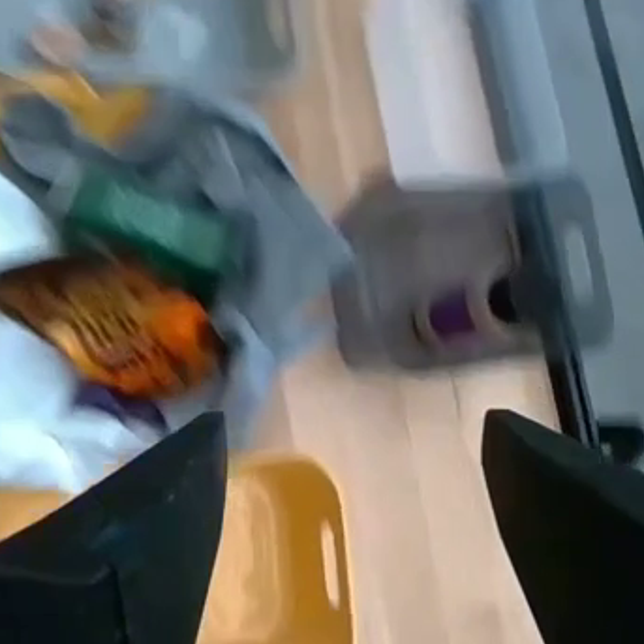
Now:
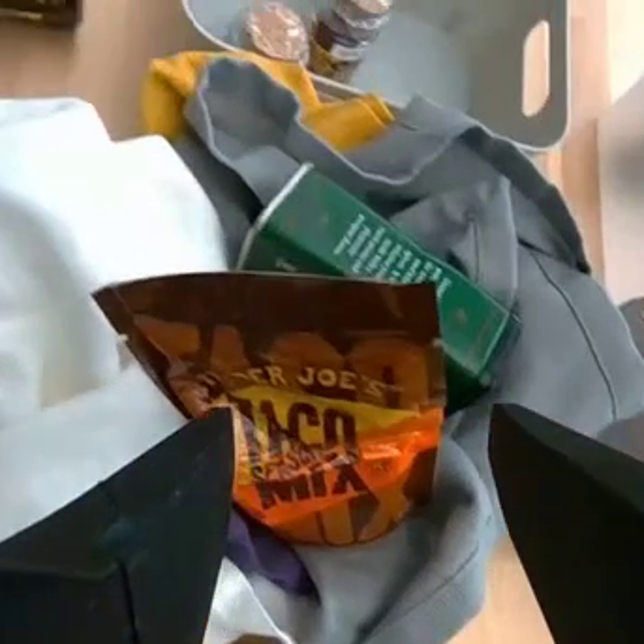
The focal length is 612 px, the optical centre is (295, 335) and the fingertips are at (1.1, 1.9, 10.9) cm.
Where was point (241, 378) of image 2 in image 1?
[65, 310]
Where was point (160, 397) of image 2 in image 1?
[27, 332]
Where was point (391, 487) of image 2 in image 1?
[189, 348]
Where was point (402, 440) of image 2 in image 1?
[182, 321]
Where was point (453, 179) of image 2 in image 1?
[189, 138]
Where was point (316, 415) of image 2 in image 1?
[119, 321]
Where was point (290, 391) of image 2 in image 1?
[96, 311]
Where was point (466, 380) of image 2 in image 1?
[207, 274]
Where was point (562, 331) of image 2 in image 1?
[279, 223]
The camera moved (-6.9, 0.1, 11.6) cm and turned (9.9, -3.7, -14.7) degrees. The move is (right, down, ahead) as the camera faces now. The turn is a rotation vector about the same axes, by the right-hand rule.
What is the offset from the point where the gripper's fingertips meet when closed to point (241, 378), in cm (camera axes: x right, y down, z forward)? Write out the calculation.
Match in image 1: (65, 310)
Lens distortion: small
Without the rotation = (65, 310) rotated by (-9.9, 3.7, 14.7) degrees = (109, 363)
Disparity in x = 109 − 241 = -132 px
Pixels from centre = 109 − 295 = -186 px
Depth = (focal length × move right − pixels from centre × move ahead) ÷ disparity = (612 × (-6.9) − (-186) × 11.6) ÷ (-132) = (-4222.8 − (-2157.6)) ÷ (-132) = -2065.2 ÷ (-132) = 15.6 cm
Right of the camera = (x − centre x) × depth ÷ focal length = (241 − 295) × 15.6 ÷ 612 = -1.4 cm
Down from the camera = (y − centre y) × depth ÷ focal length = (378 − 335) × 15.6 ÷ 612 = 1.1 cm
From the fingertips = (right, down, depth) − fingertips = (-1.4, 1.1, 15.6) − (1.1, 1.9, 10.9) = (-2.5, -0.8, 4.7) cm
Between the fingers? no
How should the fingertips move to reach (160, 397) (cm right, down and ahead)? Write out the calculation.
Match in image 1: (27, 332)
Lens distortion: small
Without the rotation = (27, 332) rotated by (-9.9, 3.7, 14.7) degrees = (67, 374)
Disparity in x = 67 − 160 = -93 px
Pixels from centre = 67 − 295 = -228 px
Depth = (focal length × move right − pixels from centre × move ahead) ÷ disparity = (612 × (-6.9) − (-228) × 11.6) ÷ (-93) = (-4222.8 − (-2644.8)) ÷ (-93) = -1578 ÷ (-93) = 17.0 cm
Right of the camera = (x − centre x) × depth ÷ focal length = (160 − 295) × 17.0 ÷ 612 = -3.8 cm
Down from the camera = (y − centre y) × depth ÷ focal length = (397 − 335) × 17.0 ÷ 612 = 1.7 cm
From the fingertips = (right, down, depth) − fingertips = (-3.8, 1.7, 17.0) − (1.1, 1.9, 10.9) = (-4.9, -0.2, 6.1) cm
Between the fingers? no
